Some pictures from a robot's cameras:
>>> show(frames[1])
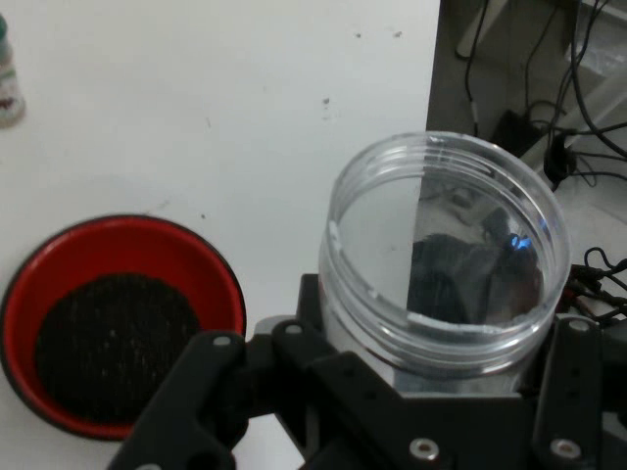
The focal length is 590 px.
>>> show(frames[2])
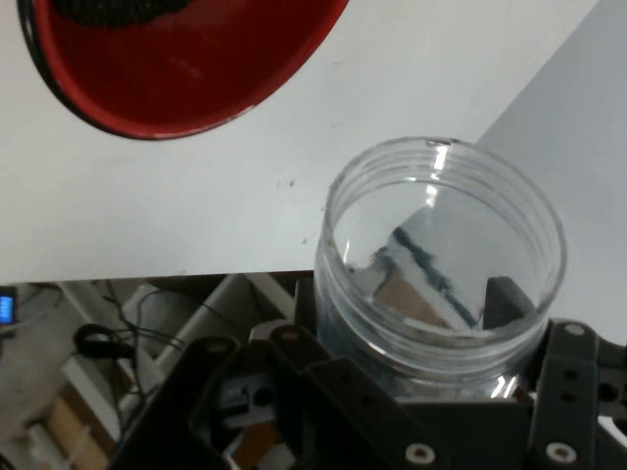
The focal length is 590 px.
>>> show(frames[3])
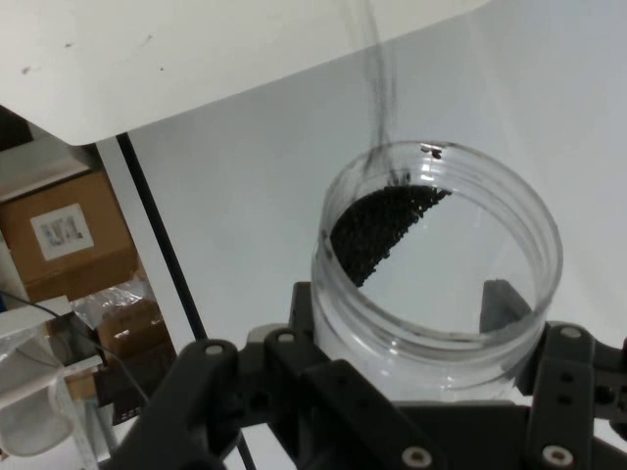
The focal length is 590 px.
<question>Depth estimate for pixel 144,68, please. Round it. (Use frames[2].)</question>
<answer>about 26cm</answer>
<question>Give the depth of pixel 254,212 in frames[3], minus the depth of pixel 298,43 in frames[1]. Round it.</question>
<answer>50cm</answer>
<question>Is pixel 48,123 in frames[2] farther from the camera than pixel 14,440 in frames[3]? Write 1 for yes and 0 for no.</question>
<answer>0</answer>
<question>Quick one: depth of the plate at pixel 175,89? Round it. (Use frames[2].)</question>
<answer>about 26cm</answer>
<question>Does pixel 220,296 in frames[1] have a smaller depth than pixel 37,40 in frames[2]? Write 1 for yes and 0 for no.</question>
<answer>0</answer>
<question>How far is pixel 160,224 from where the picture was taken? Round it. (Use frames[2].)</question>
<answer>about 41cm</answer>
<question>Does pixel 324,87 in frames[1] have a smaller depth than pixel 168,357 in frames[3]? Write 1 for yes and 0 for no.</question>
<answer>1</answer>
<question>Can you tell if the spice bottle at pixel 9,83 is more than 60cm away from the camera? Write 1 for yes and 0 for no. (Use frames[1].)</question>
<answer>0</answer>
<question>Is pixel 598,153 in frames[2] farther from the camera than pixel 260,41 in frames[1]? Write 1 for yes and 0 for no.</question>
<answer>1</answer>
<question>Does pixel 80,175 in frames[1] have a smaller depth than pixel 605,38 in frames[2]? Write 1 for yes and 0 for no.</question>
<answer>1</answer>
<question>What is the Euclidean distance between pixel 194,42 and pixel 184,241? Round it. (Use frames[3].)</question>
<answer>about 60cm</answer>
